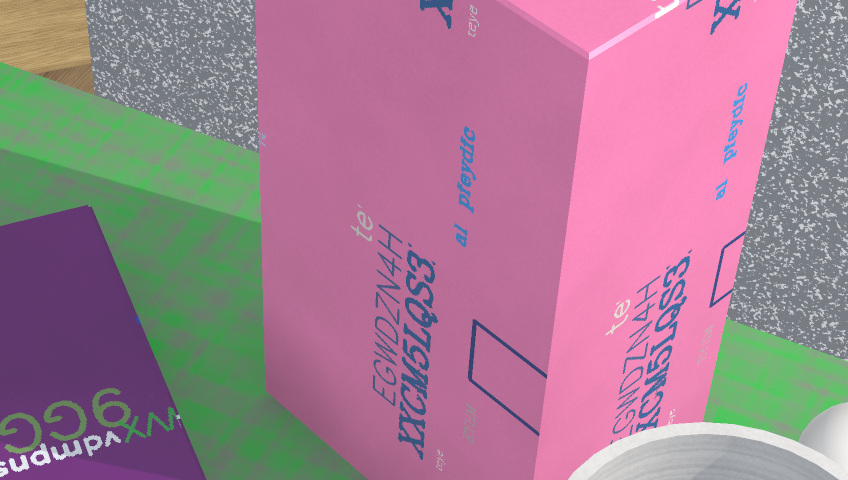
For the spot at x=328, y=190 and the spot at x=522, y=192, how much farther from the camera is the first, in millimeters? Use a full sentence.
The difference in camera distance, the spot at x=328, y=190 minus the spot at x=522, y=192, is 55 millimetres.
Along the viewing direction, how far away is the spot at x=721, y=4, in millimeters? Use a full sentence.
Relative to the camera, the spot at x=721, y=4 sits at a depth of 355 millimetres.
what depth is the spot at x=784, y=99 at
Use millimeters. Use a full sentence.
In camera coordinates, the spot at x=784, y=99 has a depth of 608 millimetres.
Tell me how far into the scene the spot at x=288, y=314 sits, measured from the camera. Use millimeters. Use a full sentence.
The camera is separated from the spot at x=288, y=314 by 462 millimetres.
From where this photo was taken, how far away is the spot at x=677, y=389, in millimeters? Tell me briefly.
The scene depth at the spot at x=677, y=389 is 445 millimetres.
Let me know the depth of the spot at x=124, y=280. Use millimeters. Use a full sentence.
Along the camera's viewing axis, the spot at x=124, y=280 is 520 millimetres out.
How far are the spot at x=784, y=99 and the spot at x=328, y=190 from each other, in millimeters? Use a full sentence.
Between the spot at x=784, y=99 and the spot at x=328, y=190, the distance is 237 millimetres.
